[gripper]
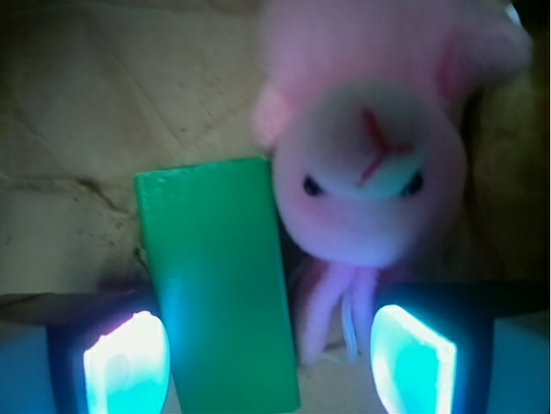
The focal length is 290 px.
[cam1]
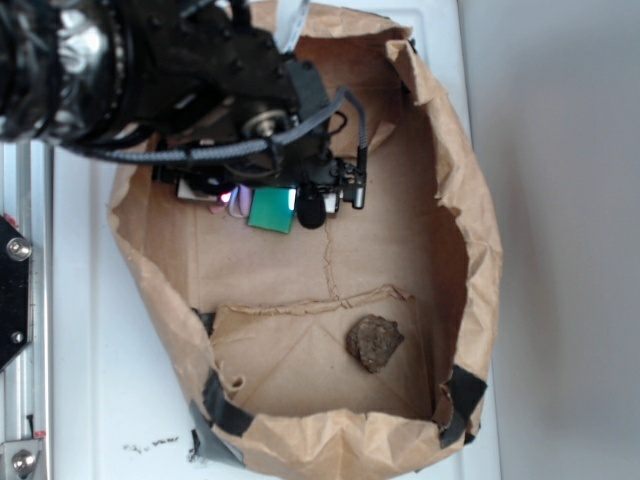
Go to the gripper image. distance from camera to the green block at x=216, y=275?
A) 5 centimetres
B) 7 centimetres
B
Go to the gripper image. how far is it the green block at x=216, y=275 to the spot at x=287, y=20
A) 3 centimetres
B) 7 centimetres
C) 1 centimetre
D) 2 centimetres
B
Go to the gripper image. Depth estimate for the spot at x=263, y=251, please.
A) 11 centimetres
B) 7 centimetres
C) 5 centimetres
B
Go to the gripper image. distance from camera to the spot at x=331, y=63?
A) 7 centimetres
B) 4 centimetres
A
